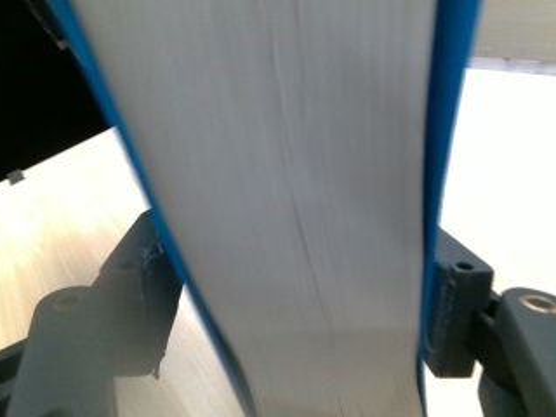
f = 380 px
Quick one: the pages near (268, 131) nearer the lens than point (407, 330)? Yes.
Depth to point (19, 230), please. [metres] Approximately 0.405 m.
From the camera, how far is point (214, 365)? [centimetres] Approximately 23.1 cm.
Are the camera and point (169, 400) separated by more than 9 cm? Yes.
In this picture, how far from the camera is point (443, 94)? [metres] Approximately 0.054 m.
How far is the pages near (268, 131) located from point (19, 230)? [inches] Approximately 18.0 in.
